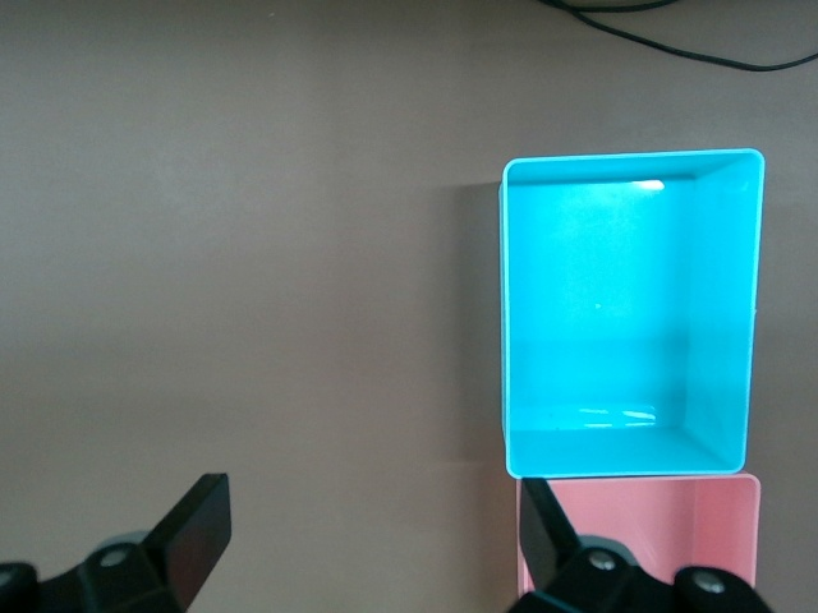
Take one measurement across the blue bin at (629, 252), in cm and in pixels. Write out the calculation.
Physical size ≈ 31.6 cm
Edge pixels: (631, 155), (635, 474)
Size in pixels = √((635 - 631)² + (474 - 155)²) = 319 px
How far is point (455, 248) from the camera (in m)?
0.57
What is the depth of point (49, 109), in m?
0.57
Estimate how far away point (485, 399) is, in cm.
59.6
